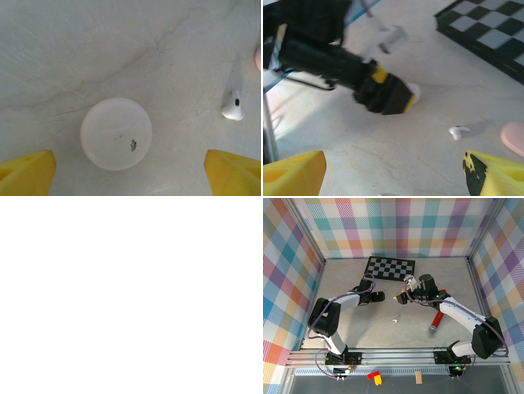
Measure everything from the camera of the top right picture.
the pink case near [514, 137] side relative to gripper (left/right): right
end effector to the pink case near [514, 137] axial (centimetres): 11.0
